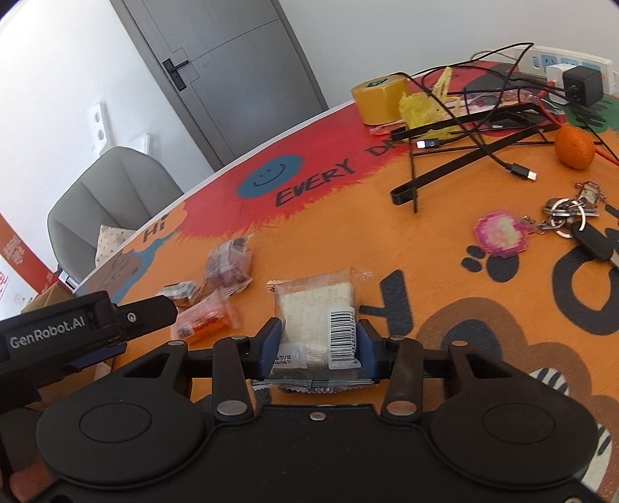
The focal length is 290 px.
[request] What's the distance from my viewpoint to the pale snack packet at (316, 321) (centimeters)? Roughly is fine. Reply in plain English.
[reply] Estimated at 13 cm.
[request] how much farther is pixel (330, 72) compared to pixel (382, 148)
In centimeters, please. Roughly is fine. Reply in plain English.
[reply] Around 108 cm, I think.
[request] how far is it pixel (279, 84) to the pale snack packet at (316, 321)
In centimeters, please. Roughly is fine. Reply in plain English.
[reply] 186 cm or so.
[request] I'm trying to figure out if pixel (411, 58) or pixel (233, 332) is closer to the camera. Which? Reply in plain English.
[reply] Pixel (233, 332) is the nearer one.
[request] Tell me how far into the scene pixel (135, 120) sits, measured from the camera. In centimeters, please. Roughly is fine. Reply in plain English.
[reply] It's 138 cm away.
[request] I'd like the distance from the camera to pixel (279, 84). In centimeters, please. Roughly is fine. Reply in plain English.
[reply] Its depth is about 160 cm.
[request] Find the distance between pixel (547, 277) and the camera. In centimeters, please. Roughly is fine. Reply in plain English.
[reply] Approximately 14 cm.
